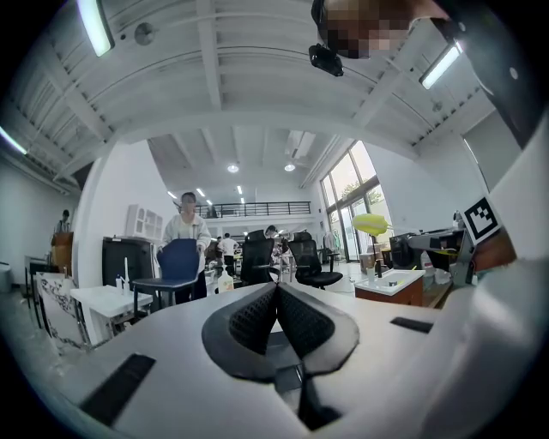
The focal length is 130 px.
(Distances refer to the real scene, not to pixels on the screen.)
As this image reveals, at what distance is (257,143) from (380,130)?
5.226 meters

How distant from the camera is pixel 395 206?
2.621 meters

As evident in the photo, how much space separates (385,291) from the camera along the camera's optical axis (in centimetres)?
67.9

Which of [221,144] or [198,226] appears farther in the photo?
[221,144]

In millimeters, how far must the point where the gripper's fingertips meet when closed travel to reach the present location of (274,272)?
1843

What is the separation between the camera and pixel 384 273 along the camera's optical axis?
1.055 metres

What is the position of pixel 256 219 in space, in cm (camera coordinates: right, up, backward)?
(-93.4, -0.7, -643.0)

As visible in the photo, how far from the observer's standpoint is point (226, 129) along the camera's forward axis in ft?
15.536

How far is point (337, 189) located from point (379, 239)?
9.617 feet

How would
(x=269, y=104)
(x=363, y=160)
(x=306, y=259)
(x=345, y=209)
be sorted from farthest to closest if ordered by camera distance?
1. (x=345, y=209)
2. (x=363, y=160)
3. (x=306, y=259)
4. (x=269, y=104)

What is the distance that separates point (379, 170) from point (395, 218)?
1385mm

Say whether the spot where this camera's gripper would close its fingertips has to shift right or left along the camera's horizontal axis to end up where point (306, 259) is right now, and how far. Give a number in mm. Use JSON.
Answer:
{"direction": "right", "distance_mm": 475}

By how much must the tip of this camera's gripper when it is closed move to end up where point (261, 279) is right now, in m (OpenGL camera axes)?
(-0.180, -0.669, -1.353)

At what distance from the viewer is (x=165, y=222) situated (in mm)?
3028

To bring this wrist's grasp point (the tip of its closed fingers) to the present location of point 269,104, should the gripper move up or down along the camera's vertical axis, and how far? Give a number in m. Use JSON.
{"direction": "up", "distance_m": 1.426}

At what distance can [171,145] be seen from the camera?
4.474 metres

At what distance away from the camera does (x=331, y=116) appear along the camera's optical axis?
53.80 inches

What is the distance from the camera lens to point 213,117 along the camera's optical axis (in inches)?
45.62

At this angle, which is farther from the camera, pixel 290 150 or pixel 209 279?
pixel 290 150

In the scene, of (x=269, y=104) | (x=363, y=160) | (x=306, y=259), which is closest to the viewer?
(x=269, y=104)

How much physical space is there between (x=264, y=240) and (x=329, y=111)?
1.979 meters

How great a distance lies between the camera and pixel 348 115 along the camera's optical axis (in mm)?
1423

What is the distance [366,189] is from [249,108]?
4209 mm

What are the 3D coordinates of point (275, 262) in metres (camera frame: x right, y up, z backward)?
(0.008, -1.519, -4.336)

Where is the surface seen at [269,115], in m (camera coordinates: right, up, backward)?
(-0.066, 1.195, -1.255)

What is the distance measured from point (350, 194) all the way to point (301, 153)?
2774 mm

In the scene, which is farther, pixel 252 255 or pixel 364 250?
pixel 364 250
